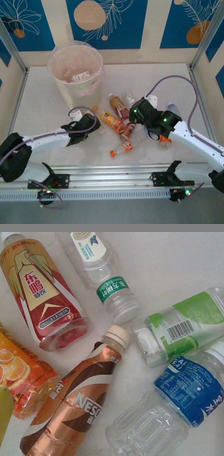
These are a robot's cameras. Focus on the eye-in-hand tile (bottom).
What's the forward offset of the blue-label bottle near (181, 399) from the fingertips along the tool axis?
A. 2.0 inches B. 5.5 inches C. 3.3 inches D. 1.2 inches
C
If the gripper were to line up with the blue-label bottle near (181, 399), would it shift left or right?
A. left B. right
B
